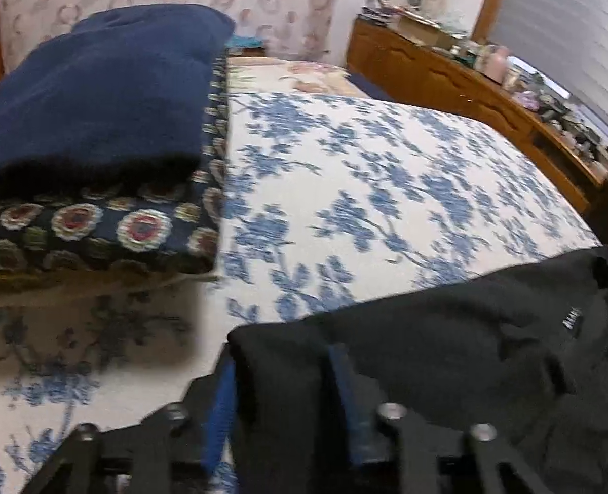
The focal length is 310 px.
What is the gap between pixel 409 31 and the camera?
1.462 metres

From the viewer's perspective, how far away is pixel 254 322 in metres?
0.135

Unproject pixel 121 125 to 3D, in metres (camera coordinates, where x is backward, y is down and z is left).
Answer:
(-0.087, -0.043, 0.061)

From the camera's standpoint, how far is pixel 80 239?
0.077 metres

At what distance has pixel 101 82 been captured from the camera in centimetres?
9.3

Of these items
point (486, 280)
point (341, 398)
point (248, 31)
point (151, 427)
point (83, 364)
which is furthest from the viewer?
point (248, 31)

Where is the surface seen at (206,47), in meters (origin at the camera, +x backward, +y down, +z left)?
(-0.130, -0.103, 0.048)

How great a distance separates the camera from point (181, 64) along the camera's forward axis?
110 millimetres

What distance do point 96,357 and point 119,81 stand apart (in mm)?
116

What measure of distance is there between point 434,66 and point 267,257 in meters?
1.756

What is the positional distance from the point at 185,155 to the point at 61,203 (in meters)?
0.045

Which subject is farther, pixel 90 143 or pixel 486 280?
pixel 486 280

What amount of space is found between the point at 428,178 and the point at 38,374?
0.308 metres

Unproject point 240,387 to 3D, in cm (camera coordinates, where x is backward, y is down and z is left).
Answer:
(-10.8, 5.3, 2.4)

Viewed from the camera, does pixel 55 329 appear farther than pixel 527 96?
No

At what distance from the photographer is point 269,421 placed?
0.101 meters

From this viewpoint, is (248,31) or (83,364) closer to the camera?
(83,364)

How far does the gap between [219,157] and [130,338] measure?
8.7cm

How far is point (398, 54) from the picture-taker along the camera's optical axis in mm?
1594

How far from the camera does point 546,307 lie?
16.8cm

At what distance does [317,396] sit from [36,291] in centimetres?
13.6

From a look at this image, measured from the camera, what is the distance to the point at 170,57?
111 mm

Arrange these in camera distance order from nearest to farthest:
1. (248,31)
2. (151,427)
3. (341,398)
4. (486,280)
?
(151,427) < (341,398) < (486,280) < (248,31)
